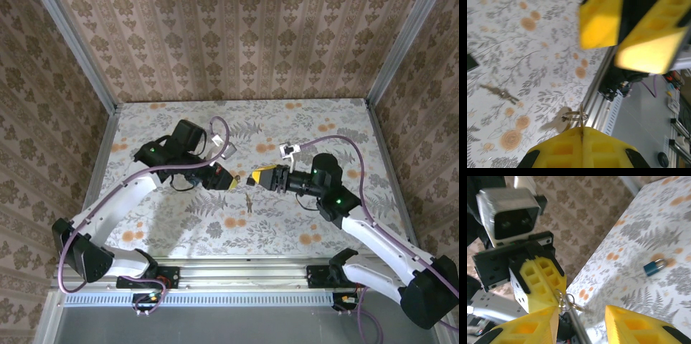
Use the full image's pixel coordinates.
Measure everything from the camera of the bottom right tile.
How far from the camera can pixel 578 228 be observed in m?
0.756

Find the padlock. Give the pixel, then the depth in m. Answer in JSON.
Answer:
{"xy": [652, 268], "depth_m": 0.380}

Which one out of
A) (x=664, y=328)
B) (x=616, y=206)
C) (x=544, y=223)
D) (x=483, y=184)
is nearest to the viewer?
(x=664, y=328)

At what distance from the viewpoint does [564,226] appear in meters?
0.728

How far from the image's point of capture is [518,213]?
4.60 inches

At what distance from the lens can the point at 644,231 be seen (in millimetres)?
515

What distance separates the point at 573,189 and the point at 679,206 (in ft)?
1.558

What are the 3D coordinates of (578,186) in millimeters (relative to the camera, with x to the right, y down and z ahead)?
(-6, -379, 700)

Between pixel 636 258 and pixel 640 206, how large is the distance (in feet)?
0.998

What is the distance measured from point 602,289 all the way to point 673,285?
0.786 ft

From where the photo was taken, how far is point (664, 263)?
373 millimetres

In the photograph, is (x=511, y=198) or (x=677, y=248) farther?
(x=677, y=248)

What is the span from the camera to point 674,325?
0.280 metres

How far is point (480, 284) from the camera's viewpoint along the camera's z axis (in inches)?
16.25

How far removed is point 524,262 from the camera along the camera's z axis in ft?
0.490

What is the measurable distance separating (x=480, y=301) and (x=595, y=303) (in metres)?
0.361

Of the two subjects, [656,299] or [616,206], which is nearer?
[656,299]

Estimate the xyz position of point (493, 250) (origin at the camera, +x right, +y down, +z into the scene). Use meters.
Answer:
(-0.092, -0.009, 0.144)
